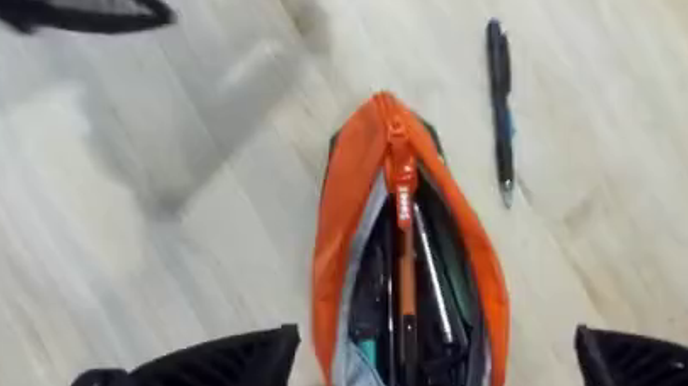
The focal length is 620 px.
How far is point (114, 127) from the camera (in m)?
0.42
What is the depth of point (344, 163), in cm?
39.2
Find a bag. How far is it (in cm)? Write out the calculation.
Position in the image: (410, 305)
Opposite edges: (314, 266), (499, 266)
Apparent size = 499 - 314 = 185 px
Physical size ~ 10.9 cm
Distance from the camera = focal length * physical size / apparent size = 620 * 10.9 / 185 = 36.5 cm
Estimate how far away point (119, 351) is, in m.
0.40
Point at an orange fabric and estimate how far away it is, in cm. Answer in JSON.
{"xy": [361, 148], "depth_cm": 37.6}
